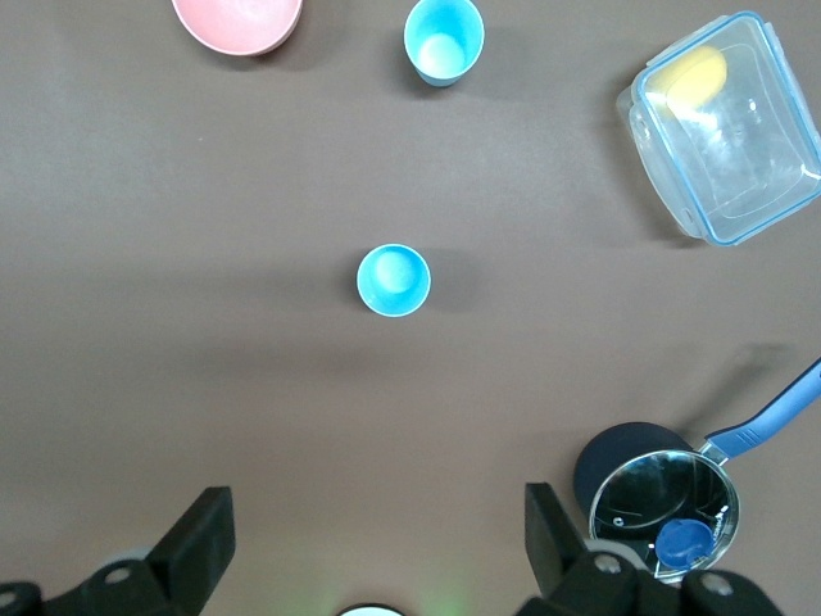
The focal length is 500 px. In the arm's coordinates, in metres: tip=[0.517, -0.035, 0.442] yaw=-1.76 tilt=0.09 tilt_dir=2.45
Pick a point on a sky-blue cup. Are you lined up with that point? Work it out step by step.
Sky-blue cup: pixel (394, 275)
Spot straight below the gripper: (416, 291)
Error right in the picture: about -0.027 m
Error up in the picture: about 0.016 m
Picture right, in the arm's axes = (cos(yaw), sin(yaw)) = (cos(-1.76), sin(-1.76)) = (-0.188, -0.982)
Picture up, in the arm's axes = (-sin(yaw), cos(yaw)) = (0.982, -0.188)
Move = error right * picture right + error up * picture up = -0.027 * (-0.188, -0.982) + 0.016 * (0.982, -0.188) = (0.021, 0.024) m
Goal = tip + move = (0.517, -0.035) + (0.021, 0.024) = (0.538, -0.011) m
Distance to move = sqrt(0.021^2 + 0.024^2) = 0.032 m
Lined up (within 0.02 m)? 0.032 >= 0.02, so no
